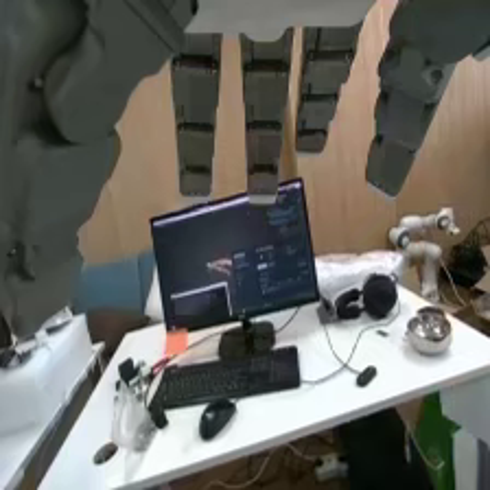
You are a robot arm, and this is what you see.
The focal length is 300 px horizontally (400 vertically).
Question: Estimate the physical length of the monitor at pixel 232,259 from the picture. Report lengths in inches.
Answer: I'd say 21.0in.

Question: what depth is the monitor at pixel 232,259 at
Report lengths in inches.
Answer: The depth is 40.7in.

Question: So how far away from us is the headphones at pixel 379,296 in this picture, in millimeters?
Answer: About 1003mm from the camera.

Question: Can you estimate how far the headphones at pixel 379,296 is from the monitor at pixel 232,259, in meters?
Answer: Best guess: 0.503m.

